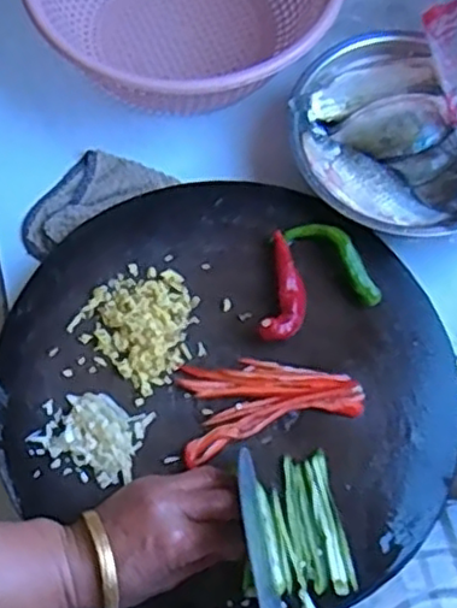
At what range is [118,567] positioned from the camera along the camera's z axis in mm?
440

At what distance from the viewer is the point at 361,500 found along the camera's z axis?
52.8 centimetres

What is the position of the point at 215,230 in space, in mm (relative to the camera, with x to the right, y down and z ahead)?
(-11, -57, 590)

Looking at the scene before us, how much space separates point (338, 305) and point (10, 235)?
27.7 cm

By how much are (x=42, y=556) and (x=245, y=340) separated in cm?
21.5

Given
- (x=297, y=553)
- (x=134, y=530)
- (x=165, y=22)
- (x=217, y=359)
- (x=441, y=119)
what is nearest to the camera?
(x=134, y=530)

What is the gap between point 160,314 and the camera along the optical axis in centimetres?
55.6

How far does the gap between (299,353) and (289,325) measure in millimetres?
27

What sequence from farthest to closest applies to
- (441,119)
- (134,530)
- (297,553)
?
(441,119) → (297,553) → (134,530)

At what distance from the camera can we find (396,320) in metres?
0.580

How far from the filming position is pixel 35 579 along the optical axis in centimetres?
43.2

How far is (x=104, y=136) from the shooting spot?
661 mm

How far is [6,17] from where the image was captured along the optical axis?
0.699m

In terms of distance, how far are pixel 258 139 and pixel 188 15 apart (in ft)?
0.513

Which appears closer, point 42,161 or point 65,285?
point 65,285

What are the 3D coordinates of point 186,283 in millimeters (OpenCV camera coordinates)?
(-33, -15, 575)

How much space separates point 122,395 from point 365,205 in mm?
242

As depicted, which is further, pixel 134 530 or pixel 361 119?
pixel 361 119

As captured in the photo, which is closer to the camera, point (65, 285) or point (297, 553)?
point (297, 553)

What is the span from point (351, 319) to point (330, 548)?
0.170 metres

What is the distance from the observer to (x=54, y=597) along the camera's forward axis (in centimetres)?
43.8

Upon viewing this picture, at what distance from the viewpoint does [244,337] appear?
56.6 cm

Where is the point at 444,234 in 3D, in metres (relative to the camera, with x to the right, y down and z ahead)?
(0.160, -0.052, 0.580)
